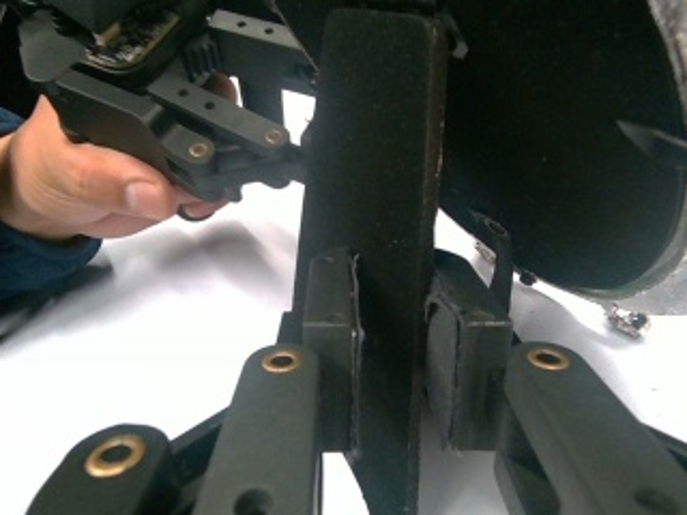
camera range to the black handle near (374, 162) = 10 cm
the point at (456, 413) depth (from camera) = 8 cm
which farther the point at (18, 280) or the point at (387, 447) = the point at (18, 280)
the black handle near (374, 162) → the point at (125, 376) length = 17 cm
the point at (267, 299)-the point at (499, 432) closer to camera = the point at (499, 432)
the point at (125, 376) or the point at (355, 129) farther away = the point at (125, 376)
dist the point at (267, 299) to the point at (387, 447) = 13 cm
